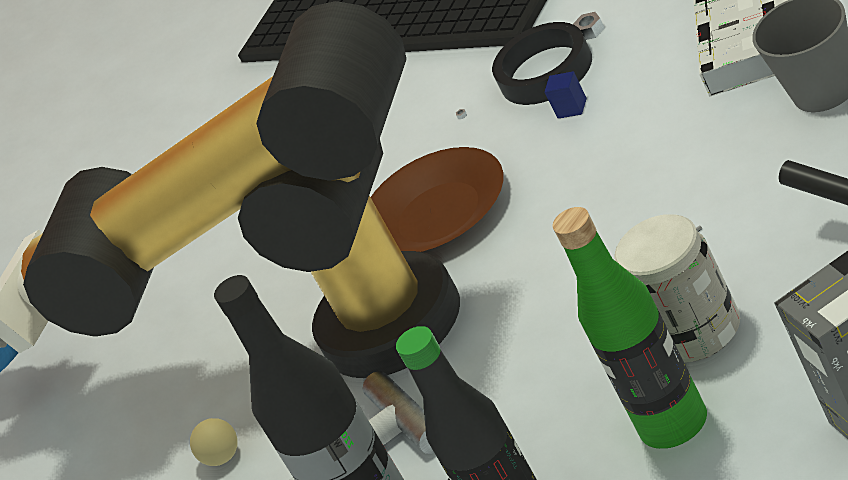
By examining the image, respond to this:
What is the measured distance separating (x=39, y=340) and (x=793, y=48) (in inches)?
31.68

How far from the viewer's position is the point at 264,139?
2256 millimetres

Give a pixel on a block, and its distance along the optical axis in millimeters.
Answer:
[565, 95], 2576 millimeters

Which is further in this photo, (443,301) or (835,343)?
(443,301)

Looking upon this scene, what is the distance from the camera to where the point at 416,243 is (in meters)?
2.534

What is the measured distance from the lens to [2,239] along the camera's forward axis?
285.3 centimetres

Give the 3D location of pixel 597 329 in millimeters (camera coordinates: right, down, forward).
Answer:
(137, 71, 2118)

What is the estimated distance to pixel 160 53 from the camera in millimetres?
3007

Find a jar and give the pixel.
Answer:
(682,283)

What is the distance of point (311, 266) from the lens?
2350mm

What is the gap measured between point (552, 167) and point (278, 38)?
46.9 cm

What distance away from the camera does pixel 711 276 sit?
222.0cm

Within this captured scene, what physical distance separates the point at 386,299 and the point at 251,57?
58.6 centimetres

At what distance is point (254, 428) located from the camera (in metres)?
2.437

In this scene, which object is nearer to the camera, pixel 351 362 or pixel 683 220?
pixel 683 220

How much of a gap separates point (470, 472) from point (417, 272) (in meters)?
0.386

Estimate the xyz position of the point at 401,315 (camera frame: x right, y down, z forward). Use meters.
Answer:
(-0.020, 0.068, 2.412)

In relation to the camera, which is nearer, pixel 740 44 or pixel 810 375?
pixel 810 375

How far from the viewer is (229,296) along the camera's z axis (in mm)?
2069
